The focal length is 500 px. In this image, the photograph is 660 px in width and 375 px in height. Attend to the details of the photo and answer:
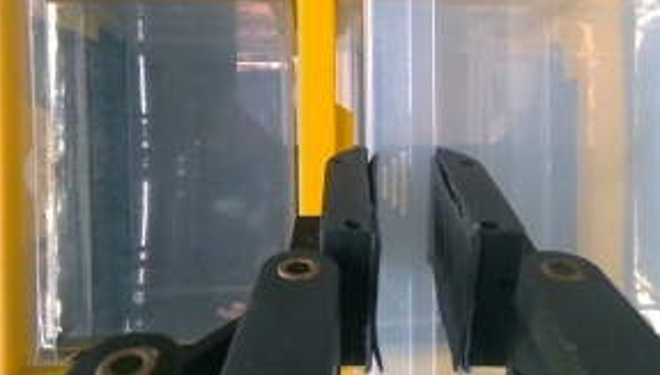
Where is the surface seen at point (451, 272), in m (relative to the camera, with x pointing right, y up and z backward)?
(0.021, -0.014, -0.084)

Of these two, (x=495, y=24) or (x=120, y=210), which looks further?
(x=120, y=210)

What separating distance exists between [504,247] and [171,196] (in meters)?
0.120

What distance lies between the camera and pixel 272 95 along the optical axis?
166mm

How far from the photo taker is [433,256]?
94mm

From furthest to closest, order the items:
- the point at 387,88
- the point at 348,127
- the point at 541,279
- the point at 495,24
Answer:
the point at 348,127, the point at 495,24, the point at 387,88, the point at 541,279

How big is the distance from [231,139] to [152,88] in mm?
30

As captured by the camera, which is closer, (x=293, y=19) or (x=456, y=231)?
(x=456, y=231)

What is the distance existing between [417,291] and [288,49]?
10.1 centimetres

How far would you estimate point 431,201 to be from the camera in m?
0.094

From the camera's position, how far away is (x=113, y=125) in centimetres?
16.1

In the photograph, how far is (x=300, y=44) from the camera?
15.5 cm

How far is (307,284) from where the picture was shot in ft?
0.230

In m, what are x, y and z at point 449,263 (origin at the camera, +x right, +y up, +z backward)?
(0.021, -0.013, -0.086)

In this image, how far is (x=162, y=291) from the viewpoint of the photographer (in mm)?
168

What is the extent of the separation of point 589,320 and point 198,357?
0.050 m

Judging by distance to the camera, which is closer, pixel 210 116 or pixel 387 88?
pixel 387 88

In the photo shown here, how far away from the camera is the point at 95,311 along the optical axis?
162 millimetres

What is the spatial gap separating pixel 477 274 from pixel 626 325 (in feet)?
0.071

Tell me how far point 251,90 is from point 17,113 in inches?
2.67

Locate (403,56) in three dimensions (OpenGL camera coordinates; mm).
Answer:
(14, 25, -92)

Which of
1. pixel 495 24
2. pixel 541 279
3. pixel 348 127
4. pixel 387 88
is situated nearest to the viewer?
pixel 541 279

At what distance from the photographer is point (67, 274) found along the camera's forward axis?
0.156m
